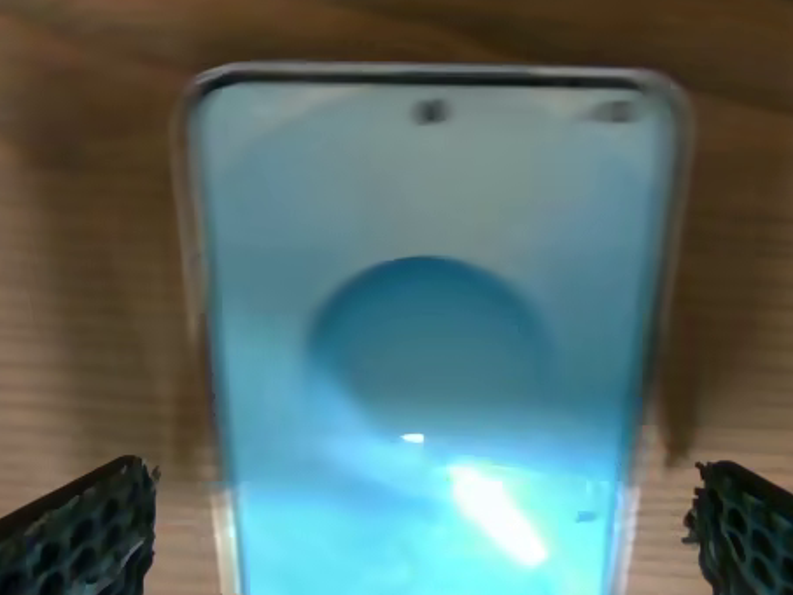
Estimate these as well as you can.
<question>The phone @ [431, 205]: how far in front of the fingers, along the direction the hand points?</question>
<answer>I'd say 7 millimeters.</answer>
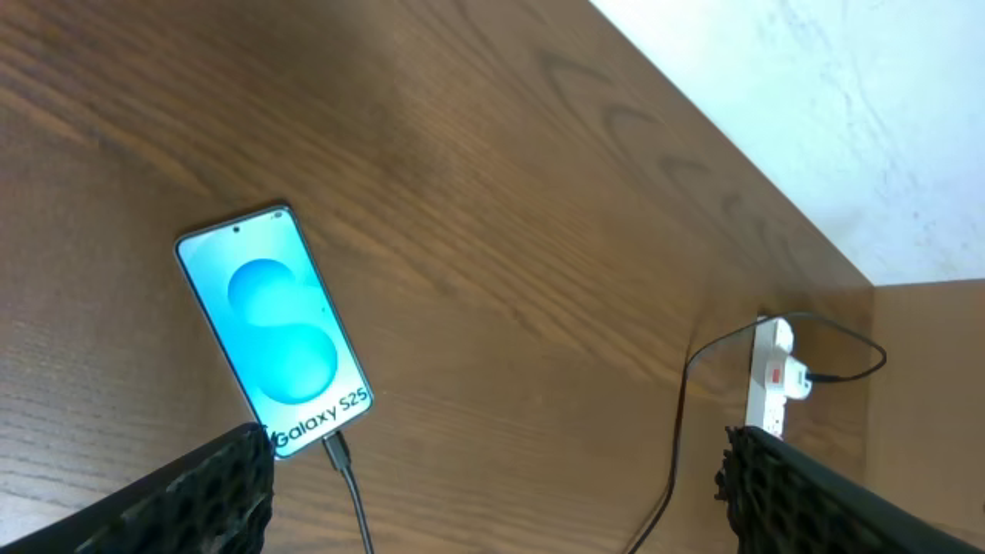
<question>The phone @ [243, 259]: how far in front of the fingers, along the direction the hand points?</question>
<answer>I'd say 201 millimeters.</answer>
